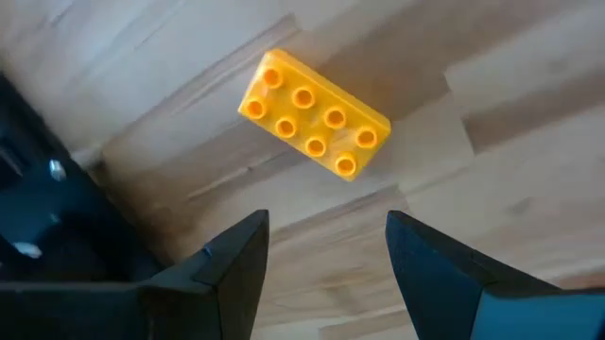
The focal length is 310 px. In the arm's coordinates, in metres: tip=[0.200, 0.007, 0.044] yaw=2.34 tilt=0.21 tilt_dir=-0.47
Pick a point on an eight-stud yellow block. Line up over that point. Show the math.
Eight-stud yellow block: at (297, 105)
Spot straight below the gripper: (342, 181)
Error right in the picture ~ -0.020 m
Error up in the picture ~ 0.035 m
Picture right, in the arm's axes = (cos(yaw), sin(yaw)) = (cos(2.34), sin(2.34)) = (-0.696, 0.718)
Picture up, in the arm's axes = (-sin(yaw), cos(yaw)) = (-0.718, -0.696)
Move = error right * picture right + error up * picture up = -0.020 * (-0.696, 0.718) + 0.035 * (-0.718, -0.696) = (-0.011, -0.039) m
Goal = tip + move = (0.200, 0.007) + (-0.011, -0.039) = (0.189, -0.032) m
Length of the move = sqrt((-0.011)**2 + (-0.039)**2) = 0.041 m
Already lined up (within 0.02 m)? 0.041 >= 0.02, so no
